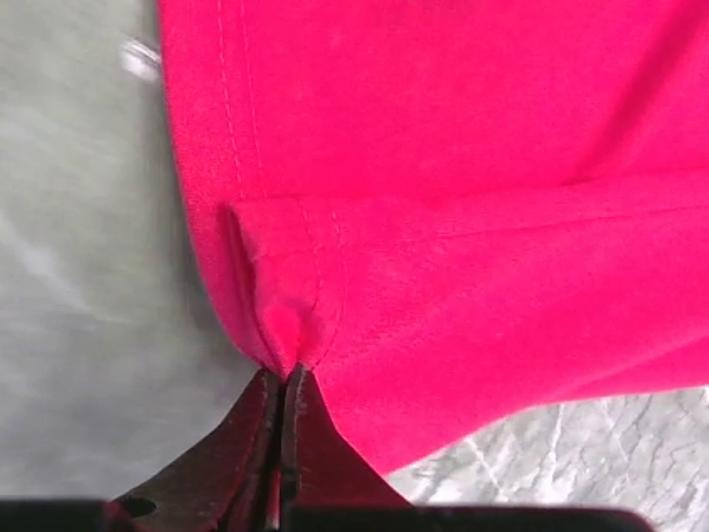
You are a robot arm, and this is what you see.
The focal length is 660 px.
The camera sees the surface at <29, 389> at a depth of 14.9cm.
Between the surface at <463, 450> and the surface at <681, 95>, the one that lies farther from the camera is the surface at <463, 450>.
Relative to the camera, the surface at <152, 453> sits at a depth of 16.5cm.
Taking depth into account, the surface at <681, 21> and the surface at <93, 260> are 14.9cm apart.
